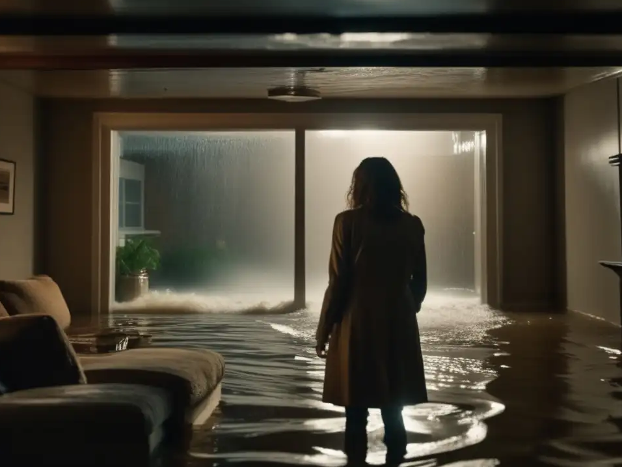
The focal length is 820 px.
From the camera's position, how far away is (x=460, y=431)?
4234mm

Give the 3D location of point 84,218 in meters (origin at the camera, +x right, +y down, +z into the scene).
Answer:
(-2.84, -0.19, 10.26)

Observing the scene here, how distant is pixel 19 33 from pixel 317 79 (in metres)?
3.40

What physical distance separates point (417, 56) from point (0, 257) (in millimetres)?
5055

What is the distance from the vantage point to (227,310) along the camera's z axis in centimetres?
1043

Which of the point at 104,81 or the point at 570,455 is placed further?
the point at 104,81

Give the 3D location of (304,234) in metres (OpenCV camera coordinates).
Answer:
(-0.09, 0.02, 10.47)

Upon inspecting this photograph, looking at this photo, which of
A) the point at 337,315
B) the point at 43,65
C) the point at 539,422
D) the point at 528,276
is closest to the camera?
the point at 337,315

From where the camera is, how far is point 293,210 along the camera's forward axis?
10.7m

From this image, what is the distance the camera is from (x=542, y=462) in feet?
12.0

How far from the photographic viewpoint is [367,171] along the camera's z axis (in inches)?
145

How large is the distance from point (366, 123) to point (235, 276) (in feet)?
8.72

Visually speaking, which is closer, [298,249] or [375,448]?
[375,448]

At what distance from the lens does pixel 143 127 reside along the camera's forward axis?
1038cm

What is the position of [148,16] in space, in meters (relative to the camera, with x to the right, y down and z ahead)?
(-1.23, -1.64, 6.19)

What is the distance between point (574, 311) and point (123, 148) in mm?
6080

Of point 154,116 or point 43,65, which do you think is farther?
point 154,116

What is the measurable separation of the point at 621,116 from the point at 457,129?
2.45 m

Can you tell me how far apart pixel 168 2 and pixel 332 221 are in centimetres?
548

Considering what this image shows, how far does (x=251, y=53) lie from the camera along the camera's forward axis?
24.0 feet

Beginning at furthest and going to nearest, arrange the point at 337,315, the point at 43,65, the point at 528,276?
the point at 528,276 > the point at 43,65 > the point at 337,315

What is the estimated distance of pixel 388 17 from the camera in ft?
20.0

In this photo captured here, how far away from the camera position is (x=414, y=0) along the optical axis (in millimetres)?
5649
